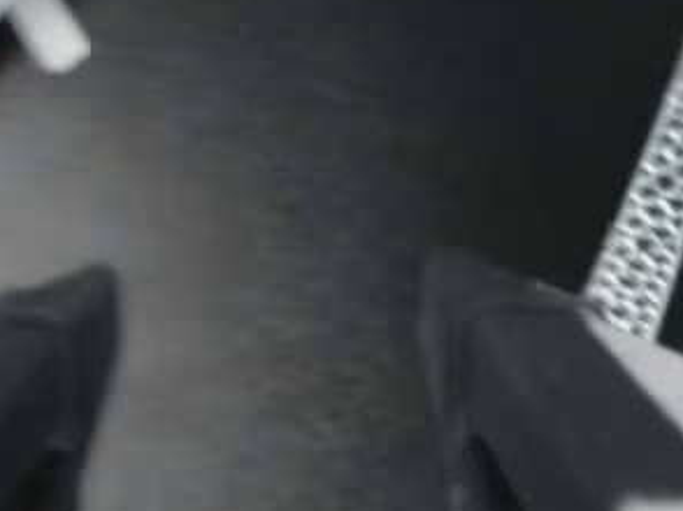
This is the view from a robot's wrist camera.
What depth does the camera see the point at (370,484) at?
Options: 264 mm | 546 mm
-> 264 mm
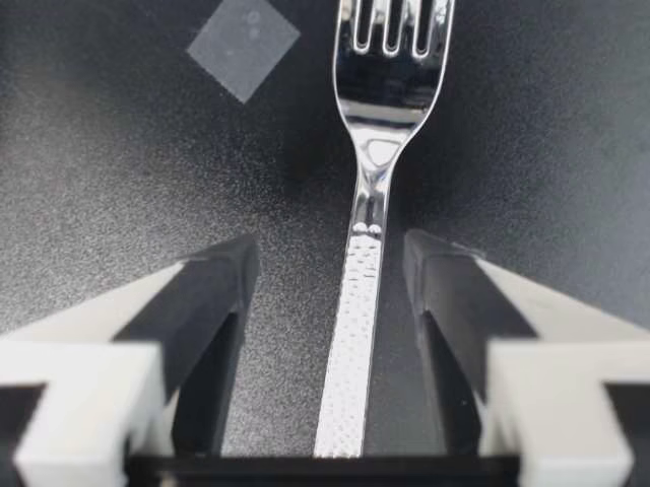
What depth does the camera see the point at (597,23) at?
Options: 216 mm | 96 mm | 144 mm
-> 144 mm
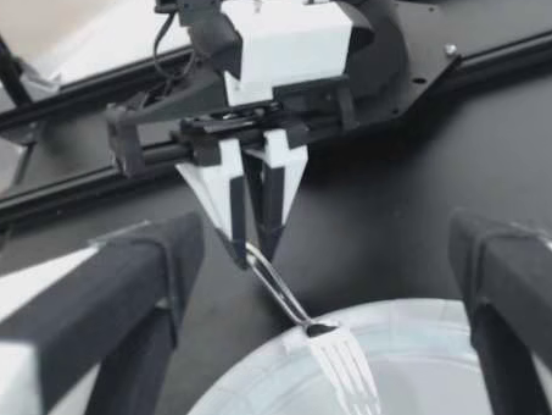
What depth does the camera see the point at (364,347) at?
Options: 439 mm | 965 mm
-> 439 mm
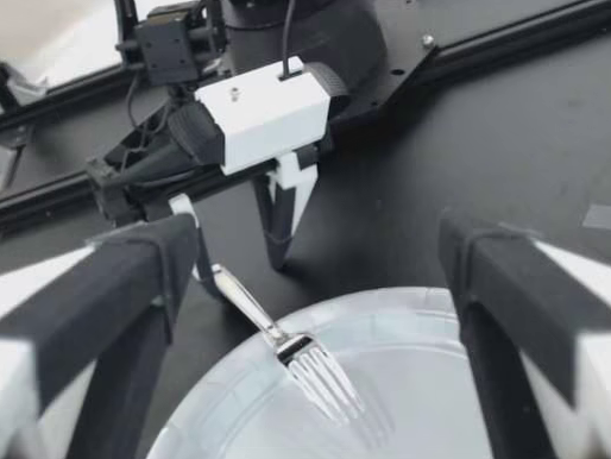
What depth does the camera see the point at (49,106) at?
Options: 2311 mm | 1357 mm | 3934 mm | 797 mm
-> 797 mm
